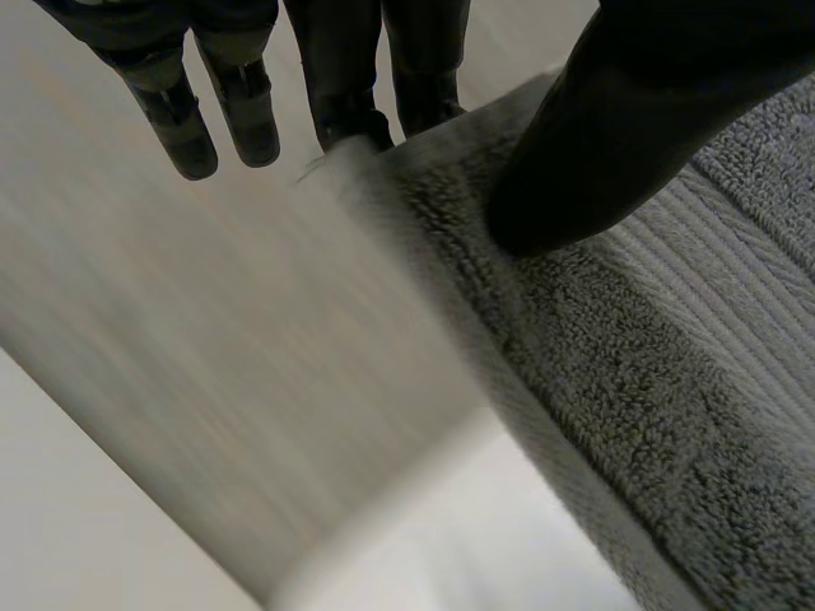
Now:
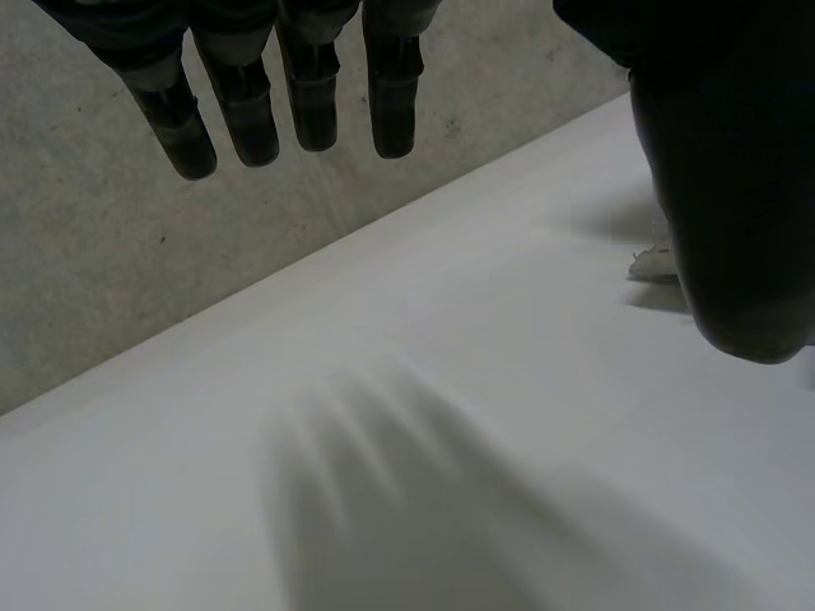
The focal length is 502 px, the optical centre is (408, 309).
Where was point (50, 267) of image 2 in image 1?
[353, 407]
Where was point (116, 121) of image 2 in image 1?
[386, 261]
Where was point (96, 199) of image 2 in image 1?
[380, 336]
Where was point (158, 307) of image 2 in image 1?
[446, 424]
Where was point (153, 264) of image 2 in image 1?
[436, 384]
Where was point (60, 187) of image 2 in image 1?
[351, 333]
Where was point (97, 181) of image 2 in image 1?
[379, 319]
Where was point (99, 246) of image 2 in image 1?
[389, 378]
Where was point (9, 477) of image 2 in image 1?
out of view
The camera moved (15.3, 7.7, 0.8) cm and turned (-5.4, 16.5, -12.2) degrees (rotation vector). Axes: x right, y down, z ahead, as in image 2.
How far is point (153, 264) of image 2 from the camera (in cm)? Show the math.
Same point in image 1: (436, 384)
Lens distortion: small
Corrected for the turn = (436, 384) rotated by (5.4, -16.5, 12.2) degrees = (279, 326)
Shift in x = 279 - 153 = 126 px
Pixels from centre = 279 - 408 = -129 px
Depth = (focal length * move right - pixels from centre * move ahead) / shift = (502 * 15.3 - (-129) * 0.8) / 126 = (7680.6 - (-103.2)) / 126 = 7783.8 / 126 = 61.8 cm
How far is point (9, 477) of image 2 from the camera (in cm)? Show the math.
Same point in image 1: out of view, so can't triangulate
Estimated depth ~ 41.0 cm
